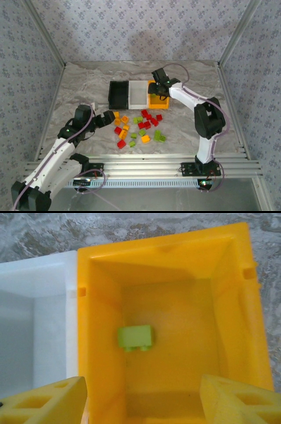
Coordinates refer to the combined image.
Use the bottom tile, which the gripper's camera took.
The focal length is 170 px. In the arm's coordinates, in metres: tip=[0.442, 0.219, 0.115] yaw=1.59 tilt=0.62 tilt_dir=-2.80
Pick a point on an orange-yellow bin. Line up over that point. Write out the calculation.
Orange-yellow bin: pixel (163, 244)
Where the gripper would land: (161, 363)
Gap right in the image ~ 0.013 m
Gap up in the image ~ 0.089 m
Image right, in the arm's axes = (cos(yaw), sin(yaw)) = (cos(1.59), sin(1.59)) = (-0.019, 1.000)
Image up, in the arm's axes = (-sin(yaw), cos(yaw)) = (-1.000, -0.019)
Move = gap right * image right + gap up * image up = 0.013 * (-0.019, 1.000) + 0.089 * (-1.000, -0.019) = (-0.089, 0.011) m
Goal = tip + move = (0.442, 0.219) + (-0.089, 0.011) = (0.353, 0.230) m
Length of the move = sqrt((-0.089)**2 + 0.011**2) = 0.090 m
Lined up already (within 0.02 m)? 0.090 >= 0.02, so no
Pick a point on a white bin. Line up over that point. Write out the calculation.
White bin: pixel (43, 268)
Where the gripper would land: (161, 363)
Gap right in the image ~ -0.083 m
Gap up in the image ~ 0.084 m
Image right, in the arm's axes = (cos(yaw), sin(yaw)) = (cos(1.59), sin(1.59)) = (-0.019, 1.000)
Image up, in the arm's axes = (-sin(yaw), cos(yaw)) = (-1.000, -0.019)
Move = gap right * image right + gap up * image up = -0.083 * (-0.019, 1.000) + 0.084 * (-1.000, -0.019) = (-0.082, -0.085) m
Goal = tip + move = (0.442, 0.219) + (-0.082, -0.085) = (0.360, 0.134) m
Length of the move = sqrt((-0.082)**2 + (-0.085)**2) = 0.118 m
Lined up already (within 0.02 m)? 0.118 >= 0.02, so no
